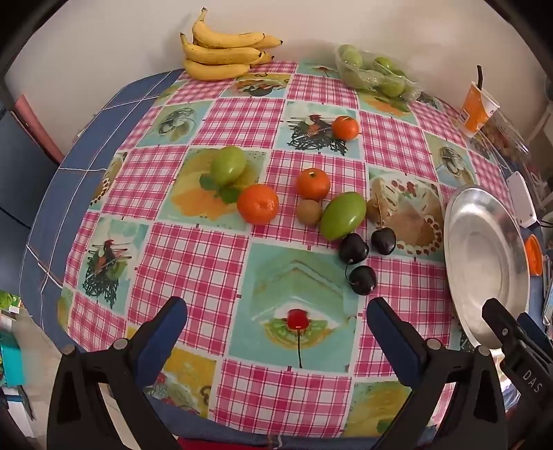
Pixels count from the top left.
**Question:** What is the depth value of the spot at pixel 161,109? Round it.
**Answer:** Close to 0.32m.

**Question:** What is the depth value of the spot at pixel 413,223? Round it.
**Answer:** Close to 0.21m.

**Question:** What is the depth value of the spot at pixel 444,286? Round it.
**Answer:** Close to 0.18m.

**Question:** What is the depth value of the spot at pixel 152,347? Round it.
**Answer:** Close to 0.07m.

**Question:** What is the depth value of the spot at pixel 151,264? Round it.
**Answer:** Close to 0.21m.

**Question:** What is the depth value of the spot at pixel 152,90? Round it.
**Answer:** Close to 0.37m.

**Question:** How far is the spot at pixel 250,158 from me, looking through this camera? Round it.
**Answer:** Around 0.26m.

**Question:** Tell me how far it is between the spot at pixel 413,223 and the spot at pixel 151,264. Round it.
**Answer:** 0.31m or so.

